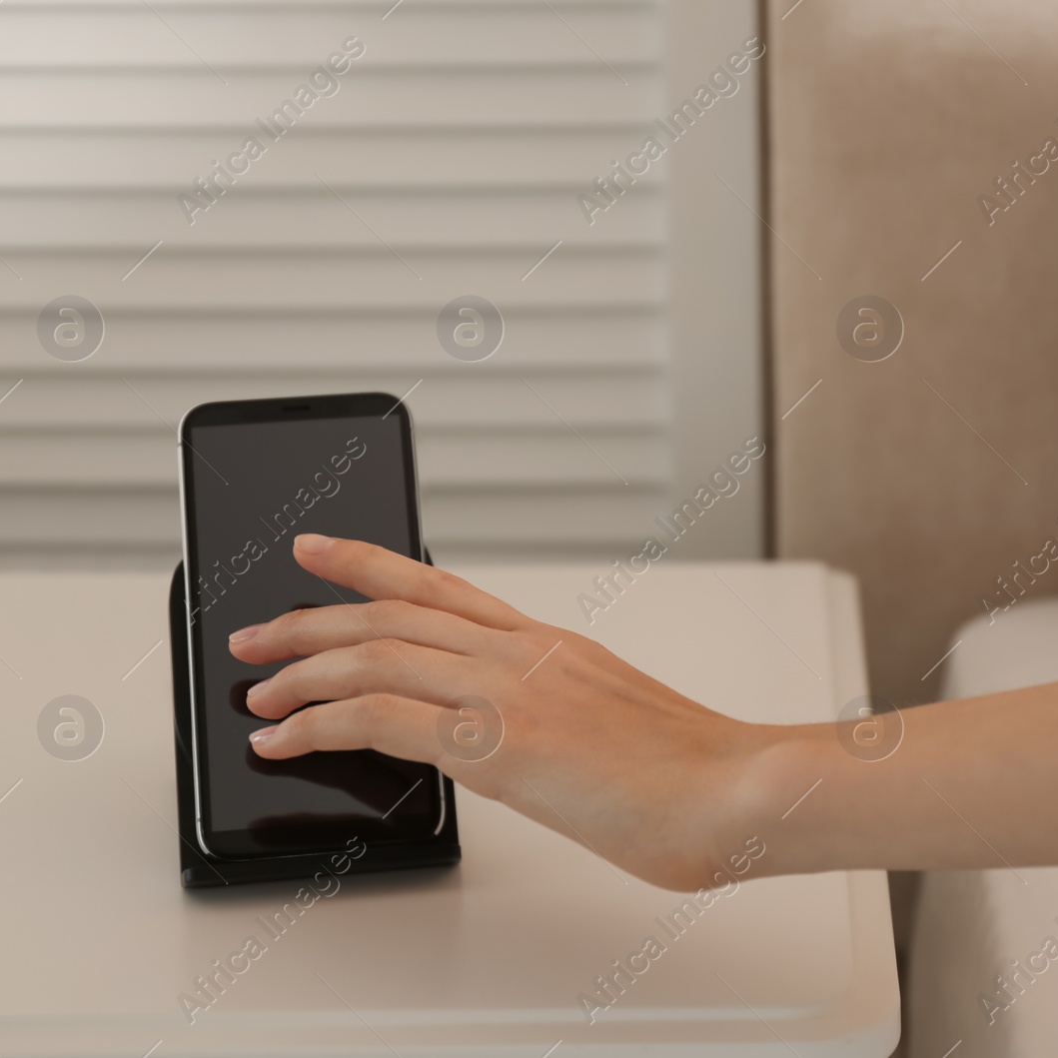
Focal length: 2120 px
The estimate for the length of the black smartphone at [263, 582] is 6in.
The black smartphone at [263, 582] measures 3in across.
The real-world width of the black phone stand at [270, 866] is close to 4in.
